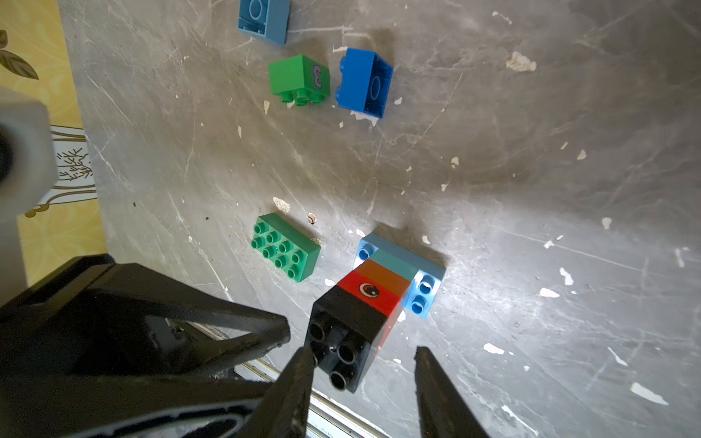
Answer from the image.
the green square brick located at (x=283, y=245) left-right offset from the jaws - Left: 0.069 m.
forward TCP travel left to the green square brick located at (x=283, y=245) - 0.127 m.
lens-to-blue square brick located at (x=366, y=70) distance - 0.150 m.
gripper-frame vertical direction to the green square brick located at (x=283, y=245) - Down.
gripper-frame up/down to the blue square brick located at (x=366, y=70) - Up: 0.097 m.
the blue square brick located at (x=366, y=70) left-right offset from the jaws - Right: 0.003 m.
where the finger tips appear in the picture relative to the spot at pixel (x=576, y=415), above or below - Above.
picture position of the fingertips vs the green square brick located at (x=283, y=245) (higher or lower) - Lower.
